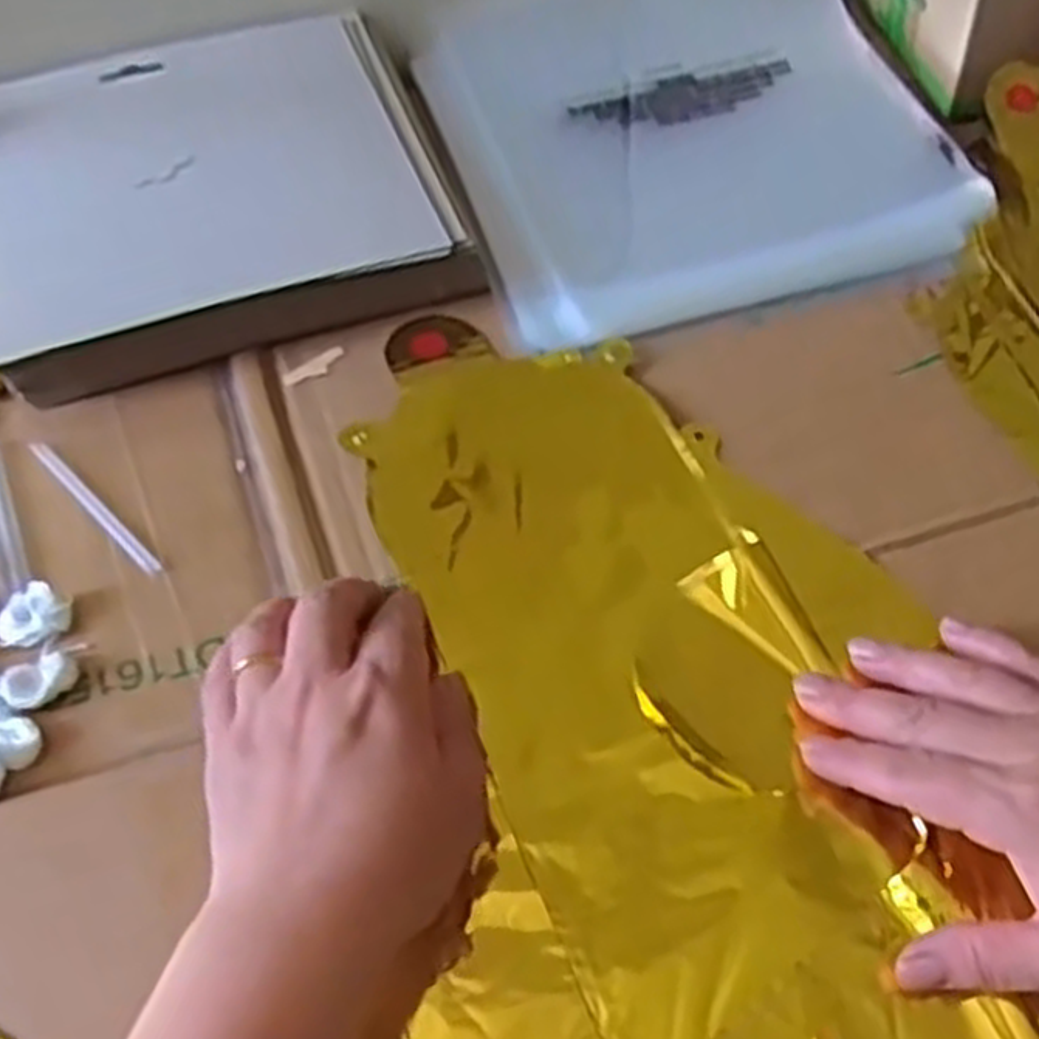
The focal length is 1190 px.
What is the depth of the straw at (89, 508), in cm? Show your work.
Edge pixels: (29, 442), (161, 576)
Actual size ≈ 7.0 cm
Size in the image = √((161 − 29)² + (576 − 442)²) = 188 px
Depth = focal length × actual size ÷ size in the image = 1190 × 7.0 ÷ 188 = 44.3 cm
